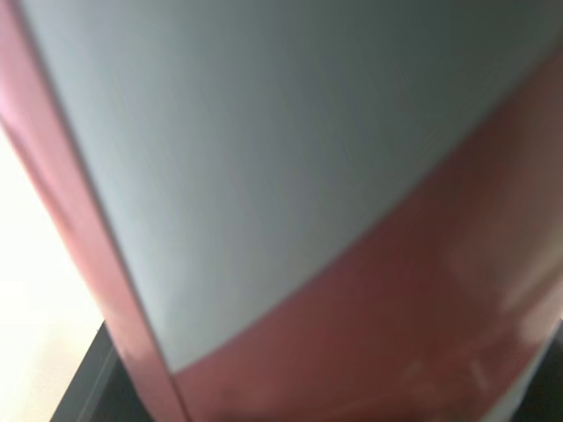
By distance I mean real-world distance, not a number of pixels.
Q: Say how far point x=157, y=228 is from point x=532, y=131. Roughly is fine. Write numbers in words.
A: Five centimetres.
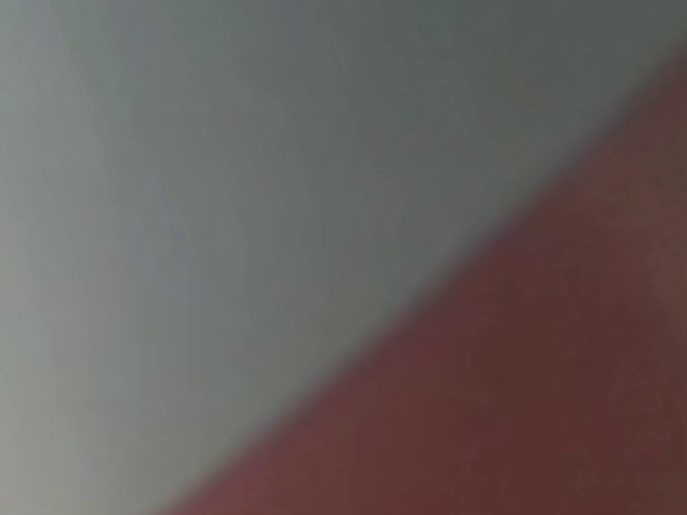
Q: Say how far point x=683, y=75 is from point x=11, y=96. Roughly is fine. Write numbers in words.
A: Three centimetres.
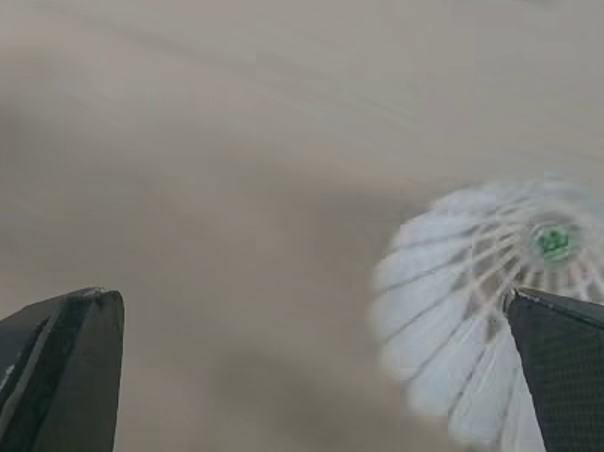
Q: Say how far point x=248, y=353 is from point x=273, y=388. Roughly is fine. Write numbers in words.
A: One centimetre.
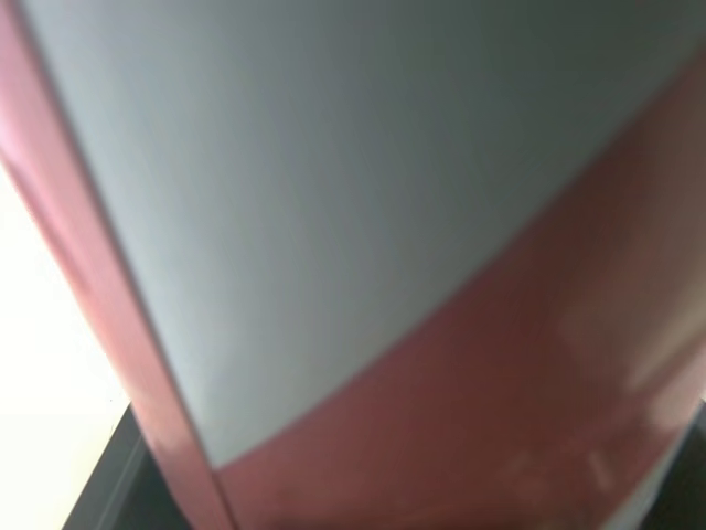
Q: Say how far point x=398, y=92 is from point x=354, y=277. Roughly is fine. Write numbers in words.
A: Two centimetres.
